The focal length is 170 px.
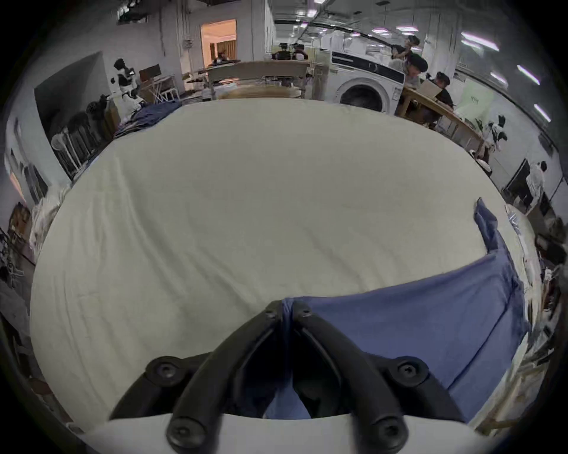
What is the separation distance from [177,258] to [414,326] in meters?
0.262

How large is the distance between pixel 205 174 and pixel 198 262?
15.1cm

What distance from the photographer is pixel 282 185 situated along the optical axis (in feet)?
0.762

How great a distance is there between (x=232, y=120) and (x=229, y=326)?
472mm

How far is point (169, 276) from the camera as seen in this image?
0.486ft

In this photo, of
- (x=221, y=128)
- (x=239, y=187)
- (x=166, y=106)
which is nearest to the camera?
(x=239, y=187)

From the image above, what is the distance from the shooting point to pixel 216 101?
0.553 metres

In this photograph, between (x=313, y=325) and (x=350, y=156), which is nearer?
(x=313, y=325)

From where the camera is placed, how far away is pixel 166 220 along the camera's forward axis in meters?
0.188

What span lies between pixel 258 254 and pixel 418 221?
0.242 meters

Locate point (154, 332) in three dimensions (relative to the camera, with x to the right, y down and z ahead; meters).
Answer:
(-0.129, 0.105, 0.113)

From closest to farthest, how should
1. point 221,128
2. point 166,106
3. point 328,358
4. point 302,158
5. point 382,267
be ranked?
point 328,358
point 382,267
point 302,158
point 221,128
point 166,106

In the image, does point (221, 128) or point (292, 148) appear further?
point (221, 128)

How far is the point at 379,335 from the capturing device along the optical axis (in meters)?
0.114

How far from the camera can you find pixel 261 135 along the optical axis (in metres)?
0.325

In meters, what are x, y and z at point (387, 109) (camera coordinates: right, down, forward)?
(0.790, -0.907, 0.926)

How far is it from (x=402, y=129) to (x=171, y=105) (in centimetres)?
96.9

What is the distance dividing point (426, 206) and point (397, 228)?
110 mm

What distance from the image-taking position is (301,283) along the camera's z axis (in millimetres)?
156

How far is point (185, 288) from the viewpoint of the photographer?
0.144 m

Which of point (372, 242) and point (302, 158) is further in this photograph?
point (302, 158)

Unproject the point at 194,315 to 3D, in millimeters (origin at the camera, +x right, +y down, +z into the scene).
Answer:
(-85, 83, 130)

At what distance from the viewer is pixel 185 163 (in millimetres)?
262
